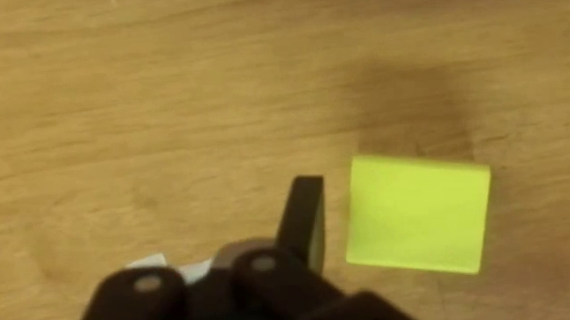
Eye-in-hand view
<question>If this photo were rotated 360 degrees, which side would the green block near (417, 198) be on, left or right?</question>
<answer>right</answer>
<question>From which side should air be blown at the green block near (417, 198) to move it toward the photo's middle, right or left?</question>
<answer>right</answer>
